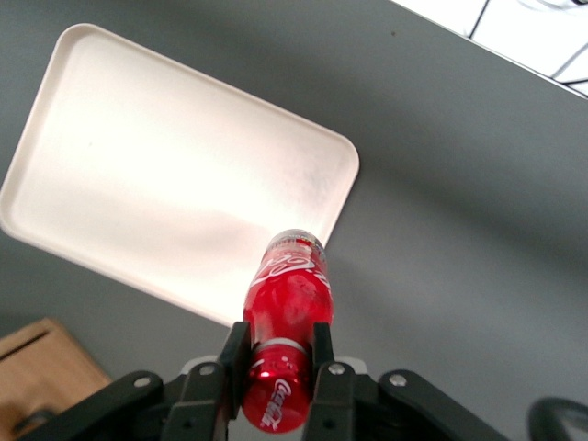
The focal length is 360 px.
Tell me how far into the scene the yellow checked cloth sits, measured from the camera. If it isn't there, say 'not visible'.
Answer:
not visible
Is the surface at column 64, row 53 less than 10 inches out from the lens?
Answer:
no
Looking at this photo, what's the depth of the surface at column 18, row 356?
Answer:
approx. 14.6 inches
